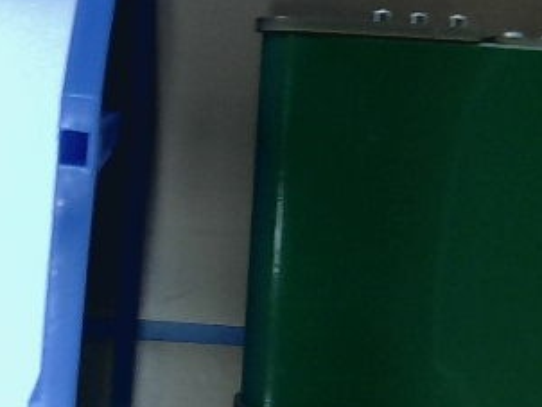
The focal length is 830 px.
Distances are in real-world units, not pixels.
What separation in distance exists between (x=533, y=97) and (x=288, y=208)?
101 millimetres

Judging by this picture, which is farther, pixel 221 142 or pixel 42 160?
pixel 221 142

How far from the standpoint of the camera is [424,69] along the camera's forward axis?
32.3 cm

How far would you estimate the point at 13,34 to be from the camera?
337 mm

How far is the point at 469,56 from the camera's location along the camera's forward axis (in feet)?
1.065

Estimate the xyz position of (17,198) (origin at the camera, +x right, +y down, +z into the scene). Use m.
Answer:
(-0.108, -0.002, 0.347)

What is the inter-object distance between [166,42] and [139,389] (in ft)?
0.547

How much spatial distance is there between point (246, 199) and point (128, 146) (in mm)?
61

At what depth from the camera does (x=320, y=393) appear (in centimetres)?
33.8

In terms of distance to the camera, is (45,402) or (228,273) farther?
(228,273)

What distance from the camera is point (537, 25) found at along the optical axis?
39.5 cm

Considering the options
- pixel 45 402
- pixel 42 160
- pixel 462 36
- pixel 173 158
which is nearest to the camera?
pixel 45 402

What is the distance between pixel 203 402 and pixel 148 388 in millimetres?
28

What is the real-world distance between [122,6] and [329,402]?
193 mm

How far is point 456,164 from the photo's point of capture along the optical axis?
332 mm

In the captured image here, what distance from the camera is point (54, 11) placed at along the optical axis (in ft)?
1.107

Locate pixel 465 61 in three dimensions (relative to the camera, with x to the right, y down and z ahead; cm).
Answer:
(7.2, -5.3, 32.5)

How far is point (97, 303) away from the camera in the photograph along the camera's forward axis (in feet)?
1.278

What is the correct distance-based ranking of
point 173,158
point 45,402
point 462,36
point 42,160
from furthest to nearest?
point 173,158 → point 42,160 → point 462,36 → point 45,402

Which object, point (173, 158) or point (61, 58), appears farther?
point (173, 158)

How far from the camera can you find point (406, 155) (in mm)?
328

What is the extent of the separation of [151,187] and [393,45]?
0.129 meters

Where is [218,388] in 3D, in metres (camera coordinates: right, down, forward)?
(-0.026, 0.091, 0.405)
